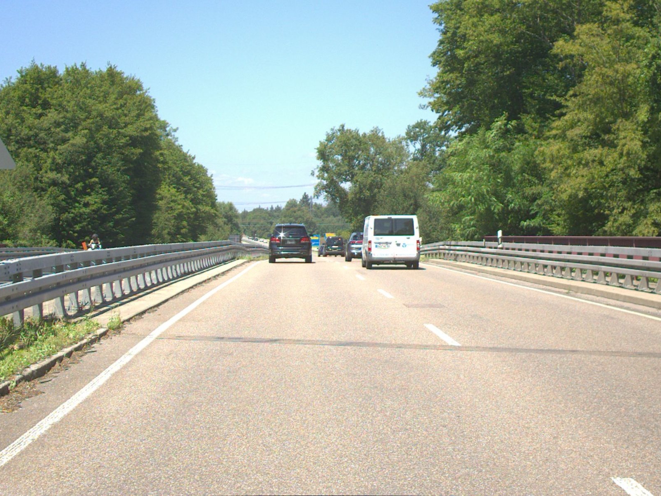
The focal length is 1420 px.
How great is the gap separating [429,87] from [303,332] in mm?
57953

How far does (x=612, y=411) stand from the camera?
10539mm

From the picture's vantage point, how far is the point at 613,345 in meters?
15.6

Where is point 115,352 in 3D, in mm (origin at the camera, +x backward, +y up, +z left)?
(-15368, -1130, 2333)

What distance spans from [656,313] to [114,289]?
911 cm

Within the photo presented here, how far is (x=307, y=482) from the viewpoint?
7856mm

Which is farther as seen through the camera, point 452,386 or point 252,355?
point 252,355

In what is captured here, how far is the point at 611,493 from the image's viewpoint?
7.42 m

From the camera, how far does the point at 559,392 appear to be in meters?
11.7

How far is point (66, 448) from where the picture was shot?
8999mm

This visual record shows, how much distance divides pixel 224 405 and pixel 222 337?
586 cm

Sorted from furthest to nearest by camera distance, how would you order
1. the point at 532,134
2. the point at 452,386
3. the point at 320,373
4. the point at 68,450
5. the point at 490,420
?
the point at 532,134, the point at 320,373, the point at 452,386, the point at 490,420, the point at 68,450

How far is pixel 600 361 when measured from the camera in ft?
45.8

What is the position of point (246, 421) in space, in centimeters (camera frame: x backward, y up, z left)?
(-1012, -123, 60)

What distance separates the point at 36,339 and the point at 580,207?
4209cm

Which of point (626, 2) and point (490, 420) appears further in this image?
point (626, 2)

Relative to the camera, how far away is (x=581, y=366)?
13602 mm

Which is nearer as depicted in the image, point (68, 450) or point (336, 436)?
point (68, 450)

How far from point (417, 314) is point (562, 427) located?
11224 millimetres

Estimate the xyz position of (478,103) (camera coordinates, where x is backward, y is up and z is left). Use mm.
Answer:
(-68383, 6920, -7151)

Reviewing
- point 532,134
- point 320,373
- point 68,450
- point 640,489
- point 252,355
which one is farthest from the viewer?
point 532,134

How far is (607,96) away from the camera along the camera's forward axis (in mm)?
54428

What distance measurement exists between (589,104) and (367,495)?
47.3m
